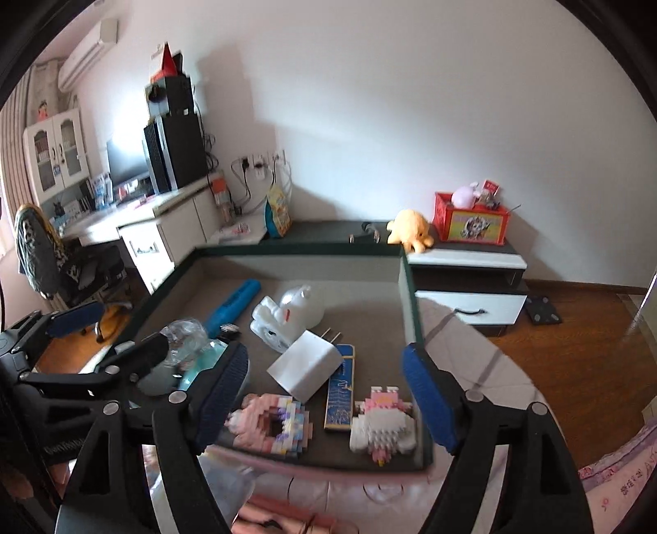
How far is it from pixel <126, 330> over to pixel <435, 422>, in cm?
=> 27.1
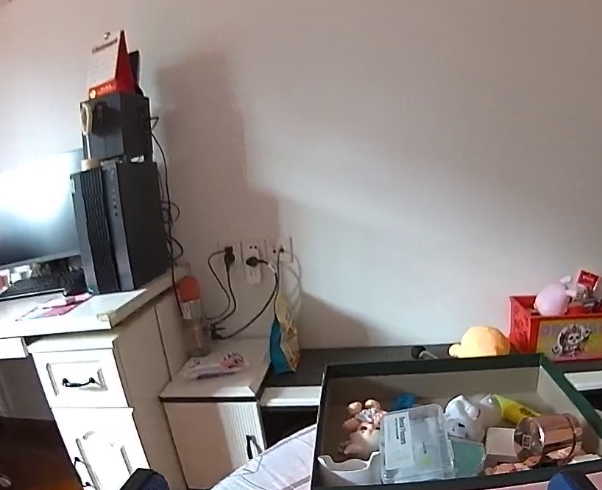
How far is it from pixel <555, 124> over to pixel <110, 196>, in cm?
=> 139.0
